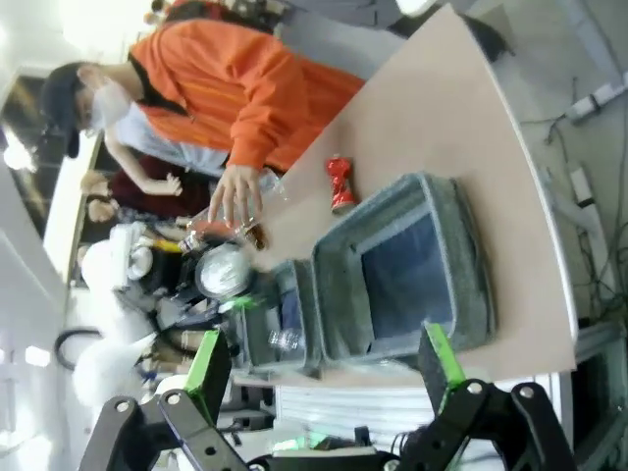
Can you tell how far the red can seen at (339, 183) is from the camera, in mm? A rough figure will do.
679 mm

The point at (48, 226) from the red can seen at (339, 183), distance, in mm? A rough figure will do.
5507 mm

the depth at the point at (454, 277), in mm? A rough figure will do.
368 mm

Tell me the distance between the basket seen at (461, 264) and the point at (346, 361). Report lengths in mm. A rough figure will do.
238 mm

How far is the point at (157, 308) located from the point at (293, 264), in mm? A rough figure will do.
286 mm

